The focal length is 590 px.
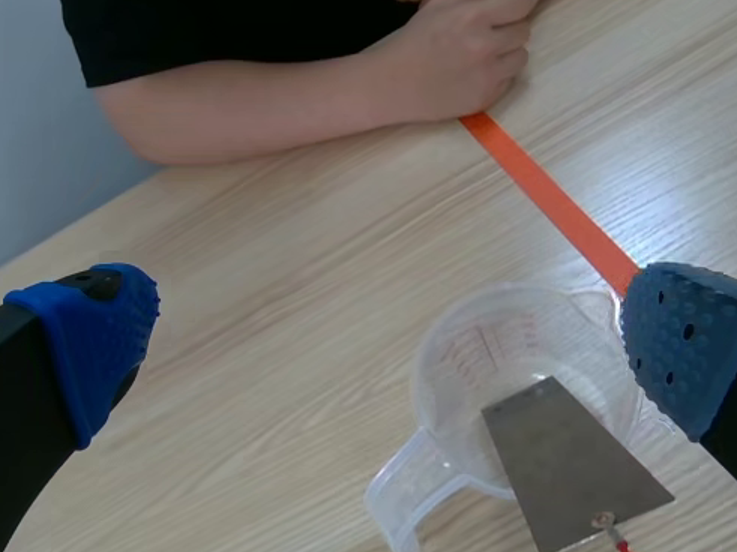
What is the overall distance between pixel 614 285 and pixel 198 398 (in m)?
0.276

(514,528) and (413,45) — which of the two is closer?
(514,528)

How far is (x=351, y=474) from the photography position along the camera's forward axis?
33.9 cm

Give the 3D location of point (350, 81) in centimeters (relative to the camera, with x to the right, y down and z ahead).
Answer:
(-1.4, -15.1, 45.6)

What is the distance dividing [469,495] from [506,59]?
308mm

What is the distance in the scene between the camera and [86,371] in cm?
9.0

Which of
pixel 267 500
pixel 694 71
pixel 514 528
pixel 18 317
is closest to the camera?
pixel 18 317

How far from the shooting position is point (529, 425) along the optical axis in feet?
0.912

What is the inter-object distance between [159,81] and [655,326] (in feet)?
1.551

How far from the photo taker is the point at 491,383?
1.070 ft

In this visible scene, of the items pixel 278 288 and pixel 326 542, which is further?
pixel 278 288

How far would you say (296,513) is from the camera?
1.106ft

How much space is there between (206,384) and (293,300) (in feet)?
0.274

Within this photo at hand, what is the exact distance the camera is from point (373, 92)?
0.454 metres

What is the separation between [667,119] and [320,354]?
0.917 ft

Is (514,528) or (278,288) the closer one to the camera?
(514,528)

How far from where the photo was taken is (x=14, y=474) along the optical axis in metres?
0.076

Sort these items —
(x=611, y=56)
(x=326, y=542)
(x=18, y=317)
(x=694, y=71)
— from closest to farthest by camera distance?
1. (x=18, y=317)
2. (x=326, y=542)
3. (x=694, y=71)
4. (x=611, y=56)

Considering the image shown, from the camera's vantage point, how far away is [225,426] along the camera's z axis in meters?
0.383

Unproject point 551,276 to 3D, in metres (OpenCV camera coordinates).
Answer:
(0.111, 0.000, 0.364)

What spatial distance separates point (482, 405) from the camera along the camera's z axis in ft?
1.076

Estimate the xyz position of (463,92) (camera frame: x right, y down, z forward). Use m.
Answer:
(0.070, -0.137, 0.440)

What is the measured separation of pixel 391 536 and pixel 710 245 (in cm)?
24.4
